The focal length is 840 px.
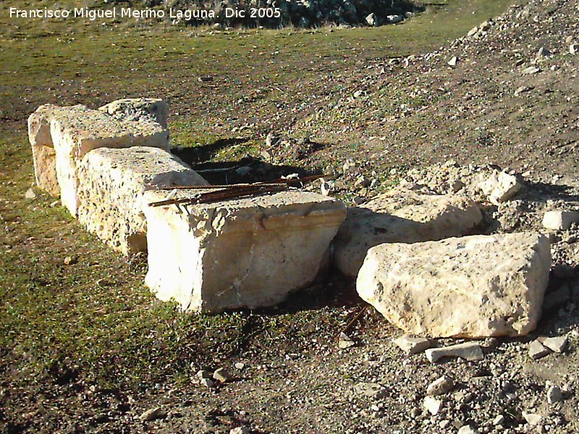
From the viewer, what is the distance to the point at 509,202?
6.71m

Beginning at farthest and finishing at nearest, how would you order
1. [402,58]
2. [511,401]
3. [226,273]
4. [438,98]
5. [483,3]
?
[483,3] > [402,58] > [438,98] > [226,273] > [511,401]

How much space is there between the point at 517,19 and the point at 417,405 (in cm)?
815

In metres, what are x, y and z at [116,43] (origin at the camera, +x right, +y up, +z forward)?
(-3.80, 3.80, 18.48)

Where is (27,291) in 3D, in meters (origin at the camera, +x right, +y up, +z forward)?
(-2.14, -0.60, 6.88)

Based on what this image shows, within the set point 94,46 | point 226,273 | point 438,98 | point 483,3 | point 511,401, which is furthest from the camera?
point 483,3

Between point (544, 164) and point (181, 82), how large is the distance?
8.83m

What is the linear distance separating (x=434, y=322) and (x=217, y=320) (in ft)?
5.15

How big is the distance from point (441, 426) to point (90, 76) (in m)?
12.8

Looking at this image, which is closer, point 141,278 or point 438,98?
point 141,278

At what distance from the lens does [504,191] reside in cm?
674

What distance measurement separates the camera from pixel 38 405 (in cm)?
525

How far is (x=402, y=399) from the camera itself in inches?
192

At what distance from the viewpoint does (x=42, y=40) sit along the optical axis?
61.4ft

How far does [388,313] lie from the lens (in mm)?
5539

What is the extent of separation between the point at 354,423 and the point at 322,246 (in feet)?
5.80

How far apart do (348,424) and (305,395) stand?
1.49ft

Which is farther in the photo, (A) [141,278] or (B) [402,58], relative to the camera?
(B) [402,58]

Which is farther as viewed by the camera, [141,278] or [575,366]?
[141,278]

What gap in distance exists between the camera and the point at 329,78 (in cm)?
1414

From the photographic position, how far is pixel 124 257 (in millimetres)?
7410

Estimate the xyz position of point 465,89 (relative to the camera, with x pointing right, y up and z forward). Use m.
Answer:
(2.10, 1.53, 10.09)

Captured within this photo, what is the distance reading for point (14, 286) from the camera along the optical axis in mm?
6984
